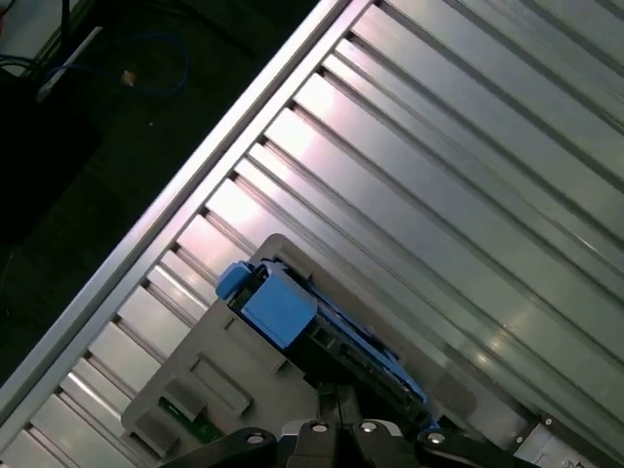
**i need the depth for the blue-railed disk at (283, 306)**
166 mm

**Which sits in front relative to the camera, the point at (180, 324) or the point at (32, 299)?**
The point at (180, 324)

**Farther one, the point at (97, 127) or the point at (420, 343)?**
The point at (97, 127)

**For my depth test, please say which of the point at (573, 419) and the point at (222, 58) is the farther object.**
The point at (222, 58)

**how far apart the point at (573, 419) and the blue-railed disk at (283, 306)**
293 mm

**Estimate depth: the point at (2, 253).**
1183 mm

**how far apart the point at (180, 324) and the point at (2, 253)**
1209 mm

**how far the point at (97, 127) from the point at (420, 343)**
1227 mm

